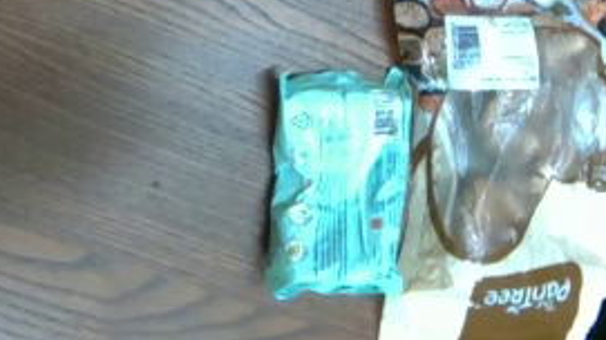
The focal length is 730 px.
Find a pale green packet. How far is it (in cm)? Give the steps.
Position in the image: (345, 112)
Edges: (335, 294), (344, 73)
Span in pixels = √((344 - 335)² + (294 - 73)²) = 221 px
Real span ≈ 11.5 cm
Depth = focal length · real span / span in pixels = 730 · 11.5 / 221 = 38.0 cm
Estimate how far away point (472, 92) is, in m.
0.385
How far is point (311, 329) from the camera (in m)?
0.411
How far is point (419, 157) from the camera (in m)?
0.396
